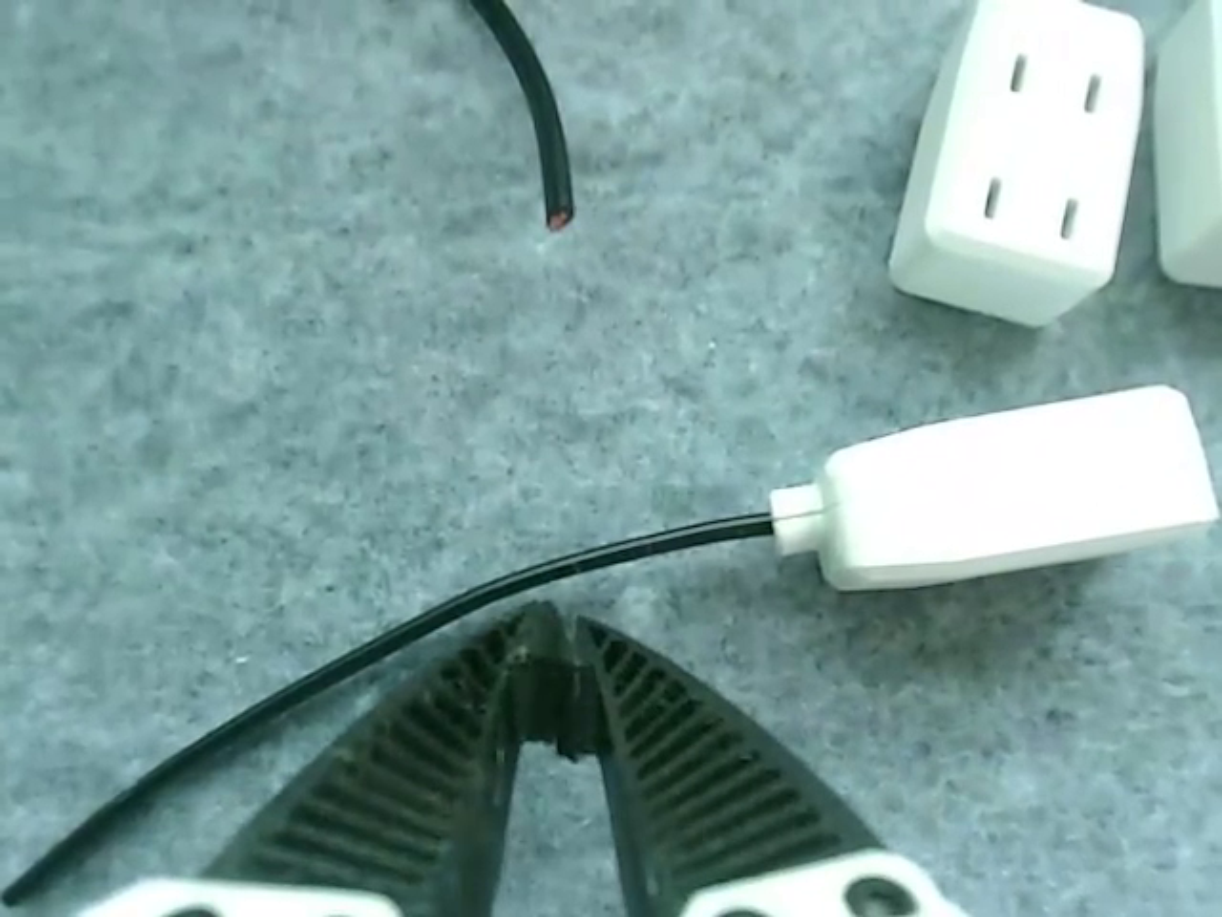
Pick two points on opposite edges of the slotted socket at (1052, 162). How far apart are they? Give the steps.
Actual span: about 3.2 cm
Opposite edges: (921, 131), (1129, 181)
Apparent span = sqrt((1129 - 921)^2 + (181 - 131)^2) = 214 px
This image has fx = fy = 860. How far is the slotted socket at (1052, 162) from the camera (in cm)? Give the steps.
Depth = focal length * actual span / apparent span = 860 * 3.2 / 214 = 12.9 cm
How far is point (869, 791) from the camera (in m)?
0.13
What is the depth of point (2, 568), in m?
0.14
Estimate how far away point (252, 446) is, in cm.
14.6
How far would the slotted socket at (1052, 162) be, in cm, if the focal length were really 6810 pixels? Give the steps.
Depth = focal length * actual span / apparent span = 6810 * 3.2 / 214 = 101.8 cm
